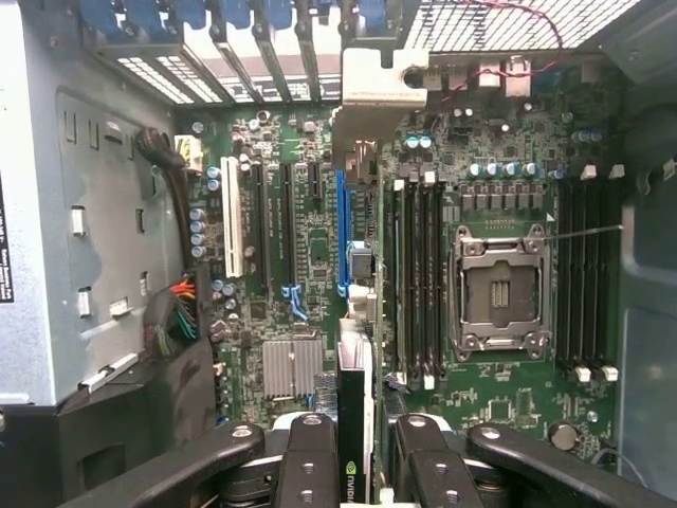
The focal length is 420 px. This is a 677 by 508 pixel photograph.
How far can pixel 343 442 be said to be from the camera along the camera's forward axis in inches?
4.81

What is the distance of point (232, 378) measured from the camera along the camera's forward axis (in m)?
0.320

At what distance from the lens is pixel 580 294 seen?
0.312 m

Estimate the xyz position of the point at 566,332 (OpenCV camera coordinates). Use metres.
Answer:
(0.173, 0.056, 0.313)

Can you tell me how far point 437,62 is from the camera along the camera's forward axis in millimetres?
279

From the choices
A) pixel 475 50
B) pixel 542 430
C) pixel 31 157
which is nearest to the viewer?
pixel 31 157

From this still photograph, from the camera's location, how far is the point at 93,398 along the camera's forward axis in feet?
0.612

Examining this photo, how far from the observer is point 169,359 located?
0.788 feet

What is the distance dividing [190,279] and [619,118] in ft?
1.083

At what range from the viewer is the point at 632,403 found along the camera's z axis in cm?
30.4

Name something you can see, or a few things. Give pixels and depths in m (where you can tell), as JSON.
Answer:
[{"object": "green circuit board", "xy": [497, 139], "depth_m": 0.304}, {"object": "gpu", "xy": [354, 406]}]

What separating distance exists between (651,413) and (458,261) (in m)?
0.167

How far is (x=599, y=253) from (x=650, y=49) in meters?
0.140

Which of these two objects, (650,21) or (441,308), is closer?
(650,21)

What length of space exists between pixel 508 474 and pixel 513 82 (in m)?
0.256

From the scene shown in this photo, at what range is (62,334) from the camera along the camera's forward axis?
7.06 inches

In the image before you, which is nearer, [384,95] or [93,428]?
[384,95]

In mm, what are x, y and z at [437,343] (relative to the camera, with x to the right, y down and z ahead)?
(75, 64, 314)
